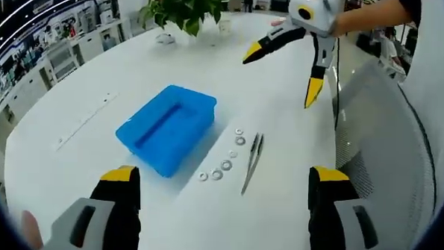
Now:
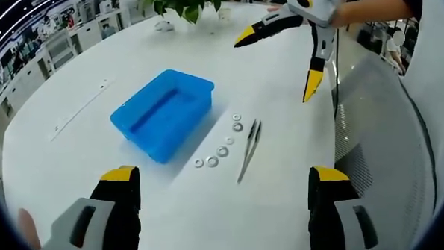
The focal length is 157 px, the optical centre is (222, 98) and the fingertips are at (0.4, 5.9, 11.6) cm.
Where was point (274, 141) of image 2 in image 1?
[277, 152]
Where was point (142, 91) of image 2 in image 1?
[146, 107]
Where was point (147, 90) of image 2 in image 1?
[151, 106]
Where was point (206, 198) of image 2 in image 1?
[210, 209]
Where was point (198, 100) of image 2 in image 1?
[201, 115]
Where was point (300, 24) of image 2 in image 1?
[303, 36]
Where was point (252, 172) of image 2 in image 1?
[254, 183]
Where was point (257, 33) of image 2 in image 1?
[263, 48]
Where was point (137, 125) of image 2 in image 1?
[142, 139]
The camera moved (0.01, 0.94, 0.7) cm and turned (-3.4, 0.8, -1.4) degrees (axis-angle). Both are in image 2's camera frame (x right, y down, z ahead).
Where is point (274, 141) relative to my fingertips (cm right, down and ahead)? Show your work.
Same point in image 1: (277, 152)
Lens distortion: small
Corrected for the turn = (277, 152) rotated by (3.4, -0.8, 1.4) degrees = (272, 143)
Parallax in x = 272 - 274 = -2 px, too small to triangulate
Depth by eye: about 25.0 cm
Right of the camera: about 8.9 cm
Down from the camera: about 7.4 cm
From the fingertips = (right, down, depth) - fingertips = (8.9, 7.4, 25.0) - (0.4, 5.9, 11.6) = (8.5, 1.5, 13.4) cm
Between the fingers? no
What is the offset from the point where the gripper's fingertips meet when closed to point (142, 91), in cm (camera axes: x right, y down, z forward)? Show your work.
Same point in image 1: (146, 107)
Lens distortion: small
Corrected for the turn = (146, 107) rotated by (3.4, -0.8, 1.4) degrees = (143, 96)
Parallax in y = 96 - 91 = 5 px, too small to triangulate
Depth by eye: about 27.3 cm
Right of the camera: about -15.3 cm
Down from the camera: about -1.3 cm
From the fingertips = (right, down, depth) - fingertips = (-15.3, -1.3, 27.3) - (0.4, 5.9, 11.6) = (-15.7, -7.2, 15.7) cm
Between the fingers? no
